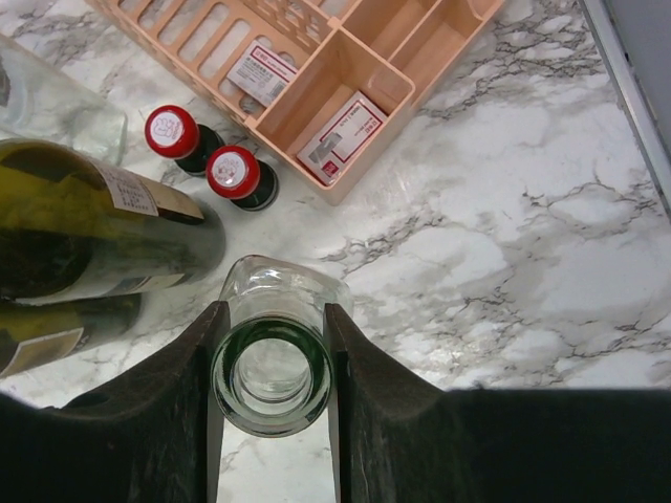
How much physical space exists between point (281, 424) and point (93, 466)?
74 millimetres

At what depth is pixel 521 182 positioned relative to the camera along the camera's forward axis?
0.36 m

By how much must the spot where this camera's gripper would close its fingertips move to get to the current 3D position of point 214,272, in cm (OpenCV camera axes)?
(-8.2, -0.2, 22.2)

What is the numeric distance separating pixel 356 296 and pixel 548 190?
0.17 metres

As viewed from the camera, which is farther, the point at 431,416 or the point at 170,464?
the point at 170,464

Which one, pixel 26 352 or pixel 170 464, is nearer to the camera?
pixel 170 464

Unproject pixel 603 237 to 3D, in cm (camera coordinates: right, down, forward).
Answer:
(20.0, -1.1, 35.8)

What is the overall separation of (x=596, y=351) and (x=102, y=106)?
0.43 m

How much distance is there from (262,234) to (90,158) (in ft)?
0.59

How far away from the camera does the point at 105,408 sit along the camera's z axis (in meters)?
0.06

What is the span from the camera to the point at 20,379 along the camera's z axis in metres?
0.38

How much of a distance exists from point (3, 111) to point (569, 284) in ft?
1.33

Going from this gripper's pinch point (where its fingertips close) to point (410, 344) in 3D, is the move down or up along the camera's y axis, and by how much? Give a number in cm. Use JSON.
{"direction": "down", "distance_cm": 5.3}

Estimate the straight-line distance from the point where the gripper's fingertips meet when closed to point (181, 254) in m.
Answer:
0.16

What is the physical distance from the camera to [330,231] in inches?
14.47

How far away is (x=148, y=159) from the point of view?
1.233 ft

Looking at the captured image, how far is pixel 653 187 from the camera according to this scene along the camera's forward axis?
35.8cm

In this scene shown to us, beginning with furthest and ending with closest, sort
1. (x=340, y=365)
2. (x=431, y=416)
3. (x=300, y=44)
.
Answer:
(x=300, y=44) > (x=340, y=365) > (x=431, y=416)

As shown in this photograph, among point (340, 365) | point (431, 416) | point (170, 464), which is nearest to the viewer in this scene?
point (431, 416)

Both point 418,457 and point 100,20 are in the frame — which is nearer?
point 418,457

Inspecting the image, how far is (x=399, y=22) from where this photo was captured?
13.87 inches

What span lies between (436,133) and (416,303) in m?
0.13

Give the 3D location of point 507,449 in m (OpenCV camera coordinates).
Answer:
(0.012, 0.014, 0.033)

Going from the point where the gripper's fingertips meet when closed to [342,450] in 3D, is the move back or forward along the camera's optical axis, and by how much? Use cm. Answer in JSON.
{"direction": "back", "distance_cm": 4.9}

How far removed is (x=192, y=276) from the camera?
0.32 m

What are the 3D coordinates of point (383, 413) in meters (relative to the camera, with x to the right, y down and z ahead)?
(0.006, 0.021, 0.059)

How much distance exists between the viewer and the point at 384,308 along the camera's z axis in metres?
0.36
